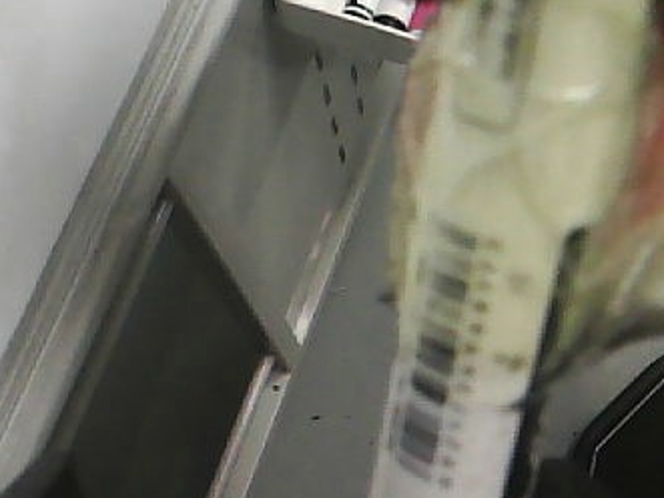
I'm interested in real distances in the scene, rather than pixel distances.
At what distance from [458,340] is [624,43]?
0.027 meters

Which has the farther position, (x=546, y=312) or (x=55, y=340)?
(x=55, y=340)

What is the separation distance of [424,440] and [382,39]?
378 millimetres

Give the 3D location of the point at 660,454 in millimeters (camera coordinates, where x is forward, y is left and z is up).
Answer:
(941, -308, -192)

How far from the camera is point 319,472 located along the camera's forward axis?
3.536 ft

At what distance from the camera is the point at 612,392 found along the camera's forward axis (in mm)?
1116

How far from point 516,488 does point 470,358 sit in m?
0.016

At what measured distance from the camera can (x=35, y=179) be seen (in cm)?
25.6

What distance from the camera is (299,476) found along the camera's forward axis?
3.536ft

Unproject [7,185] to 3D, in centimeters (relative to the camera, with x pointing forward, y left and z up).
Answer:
(25.0, 8.3, 1.6)

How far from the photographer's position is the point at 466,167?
7.8cm

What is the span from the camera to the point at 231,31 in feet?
0.978

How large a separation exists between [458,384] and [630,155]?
0.024 metres

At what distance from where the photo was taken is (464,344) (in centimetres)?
8.3

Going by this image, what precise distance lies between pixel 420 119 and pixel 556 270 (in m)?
0.016

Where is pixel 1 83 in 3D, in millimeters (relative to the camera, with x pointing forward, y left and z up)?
(248, 83, 42)

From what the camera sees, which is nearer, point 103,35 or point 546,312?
point 546,312

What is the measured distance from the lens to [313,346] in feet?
3.660

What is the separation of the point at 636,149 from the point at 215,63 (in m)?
0.226

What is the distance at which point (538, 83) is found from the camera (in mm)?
73
